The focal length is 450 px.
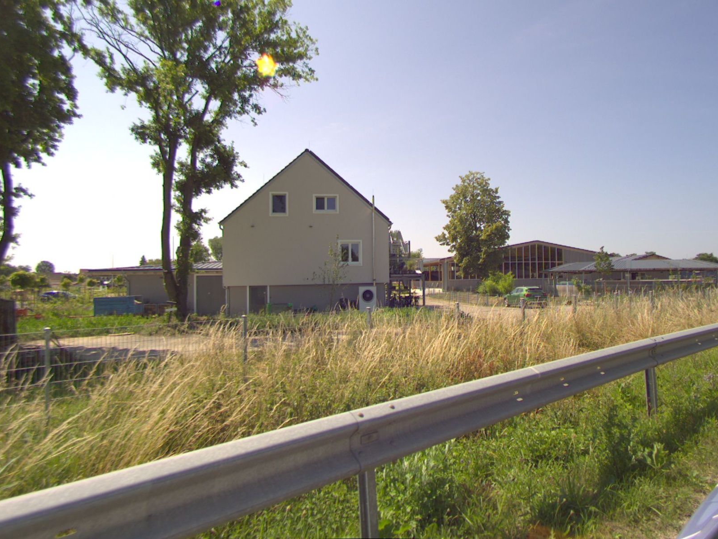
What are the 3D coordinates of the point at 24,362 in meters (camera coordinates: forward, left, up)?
(11.01, 8.04, -2.14)

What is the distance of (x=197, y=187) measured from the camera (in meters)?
23.1

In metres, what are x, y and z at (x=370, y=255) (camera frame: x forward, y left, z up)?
(29.57, -0.79, 0.89)

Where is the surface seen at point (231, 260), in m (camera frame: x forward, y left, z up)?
(28.90, 8.14, 0.55)

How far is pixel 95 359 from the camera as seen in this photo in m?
14.1

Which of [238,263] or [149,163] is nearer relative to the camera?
[149,163]

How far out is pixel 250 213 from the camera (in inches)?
1143

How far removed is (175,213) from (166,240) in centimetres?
172

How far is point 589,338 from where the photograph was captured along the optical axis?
10.5 meters

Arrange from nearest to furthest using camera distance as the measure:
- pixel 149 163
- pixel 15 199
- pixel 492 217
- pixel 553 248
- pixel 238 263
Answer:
pixel 15 199, pixel 149 163, pixel 238 263, pixel 492 217, pixel 553 248

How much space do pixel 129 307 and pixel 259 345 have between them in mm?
13516

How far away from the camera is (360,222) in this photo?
29555 millimetres

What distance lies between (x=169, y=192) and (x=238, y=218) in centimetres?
726

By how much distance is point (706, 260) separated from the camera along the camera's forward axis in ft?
136

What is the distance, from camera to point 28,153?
57.5 feet

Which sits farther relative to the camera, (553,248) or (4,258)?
(553,248)

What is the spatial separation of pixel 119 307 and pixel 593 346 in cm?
2496

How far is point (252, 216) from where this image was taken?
2904 cm

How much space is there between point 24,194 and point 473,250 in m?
43.8

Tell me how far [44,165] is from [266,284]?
515 inches

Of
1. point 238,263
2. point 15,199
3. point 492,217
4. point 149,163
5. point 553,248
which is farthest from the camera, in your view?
point 553,248

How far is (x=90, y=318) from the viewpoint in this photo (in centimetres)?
2410

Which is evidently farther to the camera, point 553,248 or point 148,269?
point 553,248
